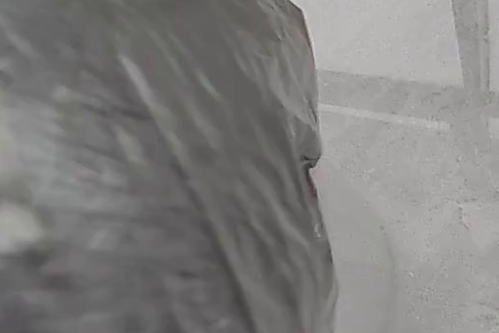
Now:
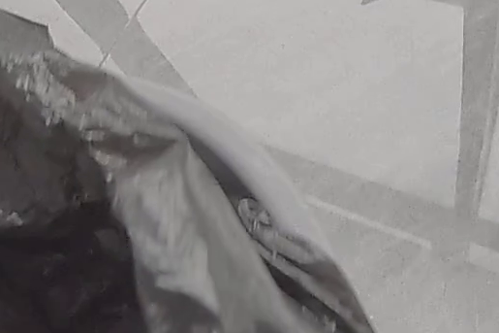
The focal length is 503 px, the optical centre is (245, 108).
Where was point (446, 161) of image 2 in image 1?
[417, 7]
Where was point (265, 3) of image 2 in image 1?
out of view
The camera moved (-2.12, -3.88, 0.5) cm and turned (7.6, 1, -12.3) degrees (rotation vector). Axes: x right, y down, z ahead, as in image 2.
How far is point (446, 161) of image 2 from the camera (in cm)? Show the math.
Same point in image 1: (417, 7)
Lens distortion: too large to triangulate
Depth ≈ 36.4 cm
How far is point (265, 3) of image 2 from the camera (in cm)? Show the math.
Same point in image 1: out of view, so can't triangulate
Depth ≈ 50.3 cm
